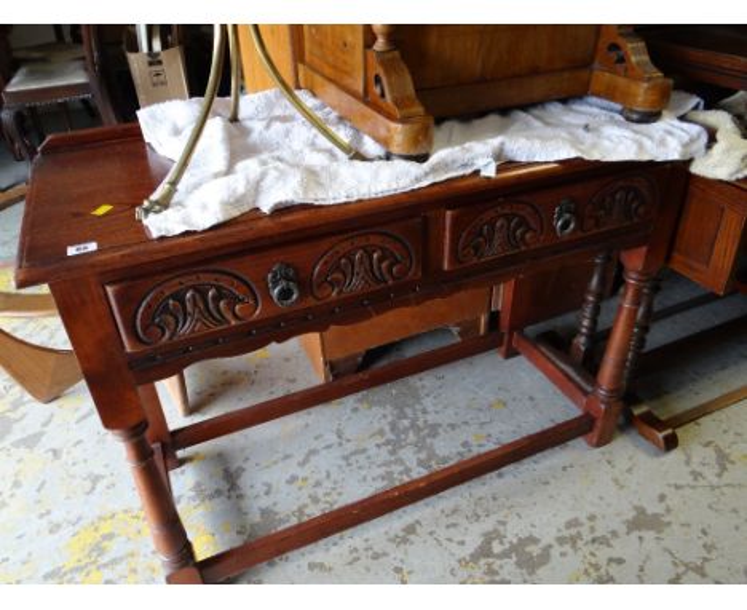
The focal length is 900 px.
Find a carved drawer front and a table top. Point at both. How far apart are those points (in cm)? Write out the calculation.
Carved drawer front: at (267, 285), depth ≈ 147.8 cm
Table top: at (136, 178), depth ≈ 158.6 cm
Offset in the image plane ≈ 30.8 cm
Depth offset = 158.6 − 147.8 = 10.8 cm
Distance = √(offset in the image plane² + depth offset²) = √(30.8² + 10.8²) = 32.6 cm
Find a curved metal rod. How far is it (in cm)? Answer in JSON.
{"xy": [195, 134], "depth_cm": 149.3}
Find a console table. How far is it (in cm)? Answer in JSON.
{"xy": [313, 294], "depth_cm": 152.5}
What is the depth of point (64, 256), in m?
1.343
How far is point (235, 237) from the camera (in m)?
1.388
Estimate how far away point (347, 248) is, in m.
1.509
